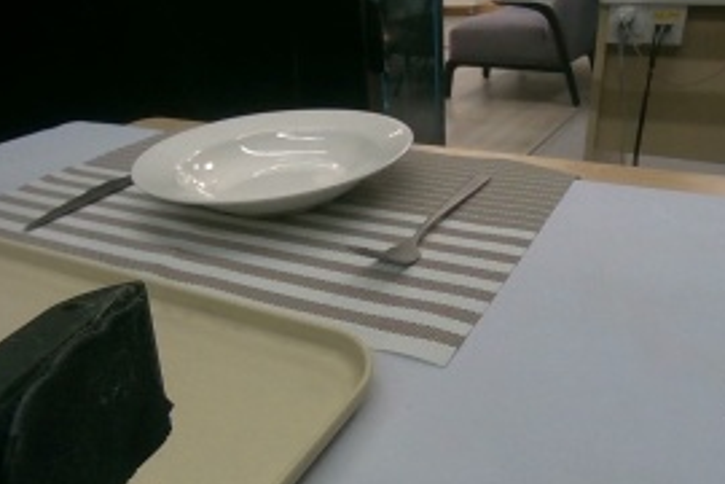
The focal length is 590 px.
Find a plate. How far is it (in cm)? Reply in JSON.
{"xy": [256, 165], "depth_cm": 49.8}
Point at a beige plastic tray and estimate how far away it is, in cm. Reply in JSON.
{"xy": [264, 372], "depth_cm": 27.2}
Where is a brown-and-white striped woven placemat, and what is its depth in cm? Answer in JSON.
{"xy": [272, 262], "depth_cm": 37.0}
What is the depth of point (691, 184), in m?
0.478
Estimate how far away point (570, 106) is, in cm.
314.7
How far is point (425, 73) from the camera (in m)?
2.042
